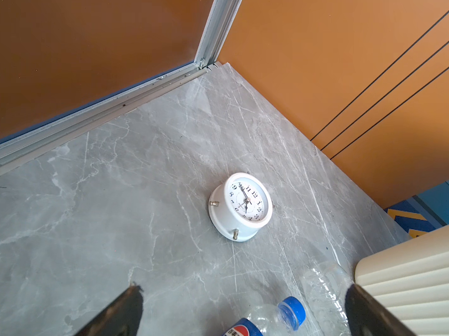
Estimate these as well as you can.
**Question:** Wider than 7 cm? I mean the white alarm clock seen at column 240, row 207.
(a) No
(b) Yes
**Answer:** b

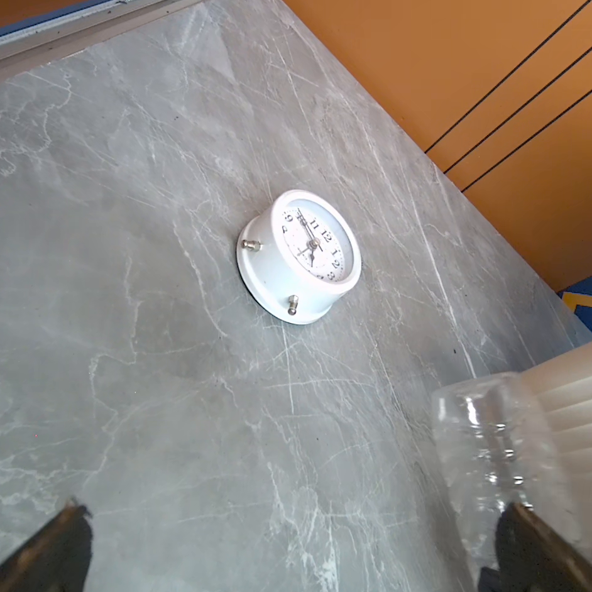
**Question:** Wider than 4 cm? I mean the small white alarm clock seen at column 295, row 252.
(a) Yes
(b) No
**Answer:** a

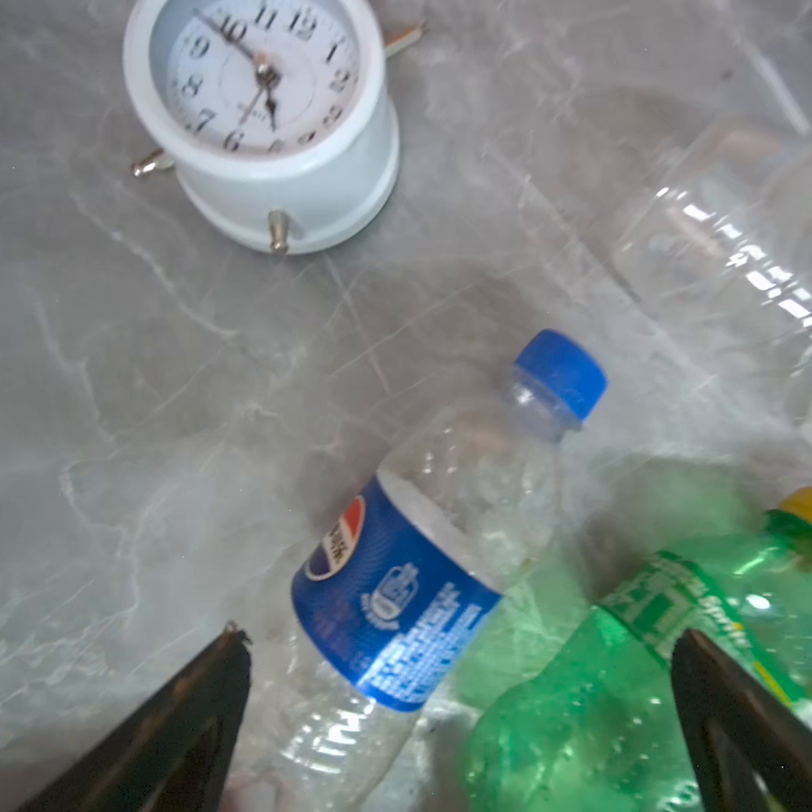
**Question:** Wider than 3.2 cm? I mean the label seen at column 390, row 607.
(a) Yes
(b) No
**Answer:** a

